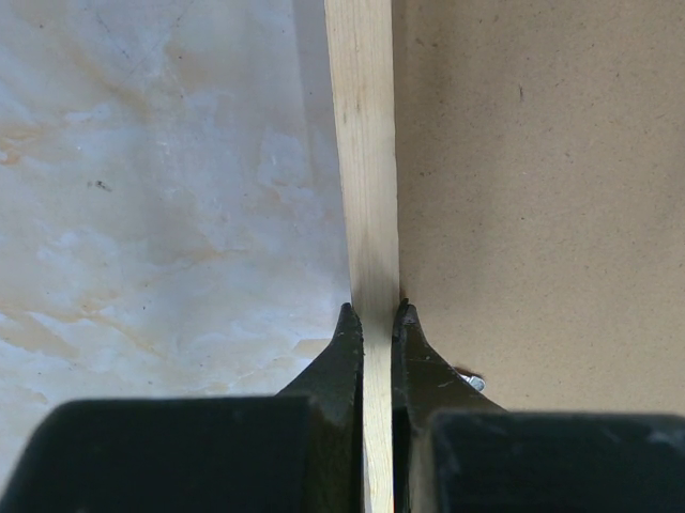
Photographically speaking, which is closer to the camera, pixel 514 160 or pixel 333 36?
pixel 333 36

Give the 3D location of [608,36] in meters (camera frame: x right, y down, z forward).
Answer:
(0.072, -0.060, 0.119)

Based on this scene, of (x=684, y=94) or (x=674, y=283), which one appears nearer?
(x=684, y=94)

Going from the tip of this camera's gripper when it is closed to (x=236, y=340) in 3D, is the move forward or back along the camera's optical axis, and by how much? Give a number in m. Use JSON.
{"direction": "forward", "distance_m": 0.024}

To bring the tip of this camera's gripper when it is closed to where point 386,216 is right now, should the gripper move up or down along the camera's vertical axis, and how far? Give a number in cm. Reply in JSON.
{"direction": "up", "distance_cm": 3.1}

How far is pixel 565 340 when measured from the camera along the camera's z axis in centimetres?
16.8

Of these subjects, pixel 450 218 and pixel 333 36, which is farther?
pixel 450 218

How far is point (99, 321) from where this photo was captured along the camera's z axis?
0.168 meters

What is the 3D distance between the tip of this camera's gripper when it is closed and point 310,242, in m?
0.034

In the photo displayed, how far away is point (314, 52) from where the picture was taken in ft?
0.403

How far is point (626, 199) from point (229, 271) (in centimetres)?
13.2

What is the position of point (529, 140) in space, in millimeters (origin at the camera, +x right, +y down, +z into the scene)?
(56, -35, 134)

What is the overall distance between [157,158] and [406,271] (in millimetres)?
84

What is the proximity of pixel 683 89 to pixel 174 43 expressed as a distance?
142mm

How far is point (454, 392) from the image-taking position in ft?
0.258

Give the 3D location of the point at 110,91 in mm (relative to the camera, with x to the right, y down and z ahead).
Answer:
(-62, -44, 129)

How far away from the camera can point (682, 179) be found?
138 mm

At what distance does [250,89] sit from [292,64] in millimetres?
13

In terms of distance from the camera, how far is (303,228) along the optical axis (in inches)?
5.87

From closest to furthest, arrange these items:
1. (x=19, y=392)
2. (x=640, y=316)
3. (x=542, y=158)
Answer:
(x=542, y=158)
(x=640, y=316)
(x=19, y=392)

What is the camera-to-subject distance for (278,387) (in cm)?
8.4

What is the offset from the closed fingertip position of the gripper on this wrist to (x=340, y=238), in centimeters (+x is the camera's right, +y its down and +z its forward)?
(-1.4, -2.5, 0.2)

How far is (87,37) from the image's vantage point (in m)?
0.123

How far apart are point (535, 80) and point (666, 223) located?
2.74 inches

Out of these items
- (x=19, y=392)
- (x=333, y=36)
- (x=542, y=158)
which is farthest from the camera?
(x=19, y=392)

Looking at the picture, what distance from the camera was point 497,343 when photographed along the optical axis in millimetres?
169

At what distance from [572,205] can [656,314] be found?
0.200 ft
